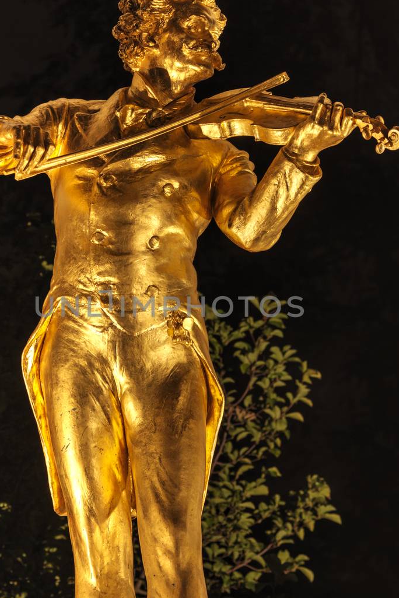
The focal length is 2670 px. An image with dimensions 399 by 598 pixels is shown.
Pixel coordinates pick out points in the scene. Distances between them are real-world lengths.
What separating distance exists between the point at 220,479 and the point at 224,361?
0.47 m

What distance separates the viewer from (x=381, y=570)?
29.4 ft

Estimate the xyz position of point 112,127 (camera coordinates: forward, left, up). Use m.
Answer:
(5.98, 0.19, 0.38)

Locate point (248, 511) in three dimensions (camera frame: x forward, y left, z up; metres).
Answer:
(9.26, -0.17, -0.74)

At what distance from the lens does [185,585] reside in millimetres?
5355

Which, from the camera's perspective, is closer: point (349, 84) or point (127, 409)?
point (127, 409)

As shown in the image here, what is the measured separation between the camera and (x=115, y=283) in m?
5.65

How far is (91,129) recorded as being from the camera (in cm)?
605

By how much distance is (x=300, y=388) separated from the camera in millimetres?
9067

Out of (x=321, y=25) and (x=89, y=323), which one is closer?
(x=89, y=323)

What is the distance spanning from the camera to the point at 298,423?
30.6 ft

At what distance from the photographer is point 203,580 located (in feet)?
18.1

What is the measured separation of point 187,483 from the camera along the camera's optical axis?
547cm

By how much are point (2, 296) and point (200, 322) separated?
3521 millimetres

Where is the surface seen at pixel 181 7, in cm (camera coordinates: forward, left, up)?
(597, 4, 65)

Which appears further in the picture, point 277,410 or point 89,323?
point 277,410

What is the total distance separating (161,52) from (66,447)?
101 centimetres

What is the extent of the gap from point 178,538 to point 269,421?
3843mm

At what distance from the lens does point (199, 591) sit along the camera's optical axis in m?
5.39

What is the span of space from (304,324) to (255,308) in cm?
21

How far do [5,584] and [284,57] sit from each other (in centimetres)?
210
